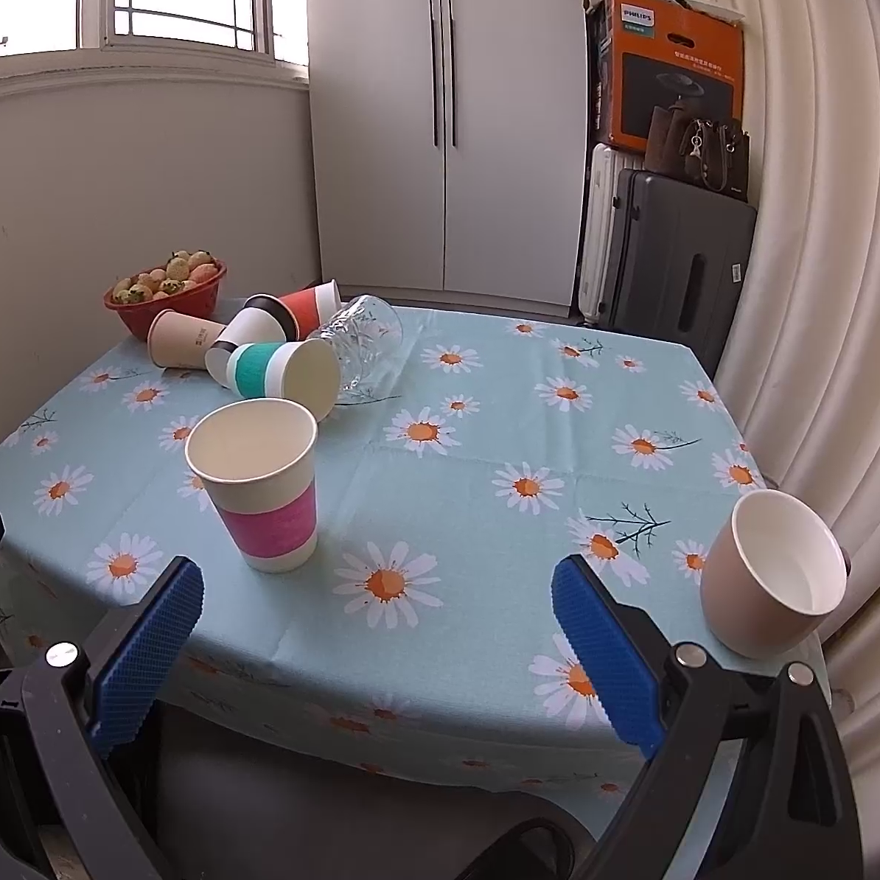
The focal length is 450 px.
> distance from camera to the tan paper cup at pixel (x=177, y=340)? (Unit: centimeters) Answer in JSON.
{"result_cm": 46.2}
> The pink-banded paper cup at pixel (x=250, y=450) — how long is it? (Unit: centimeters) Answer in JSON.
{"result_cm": 10.4}
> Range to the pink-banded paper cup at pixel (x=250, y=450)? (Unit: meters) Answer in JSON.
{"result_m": 0.271}
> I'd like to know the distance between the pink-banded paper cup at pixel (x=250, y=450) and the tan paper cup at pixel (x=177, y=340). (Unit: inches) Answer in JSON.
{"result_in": 10.5}
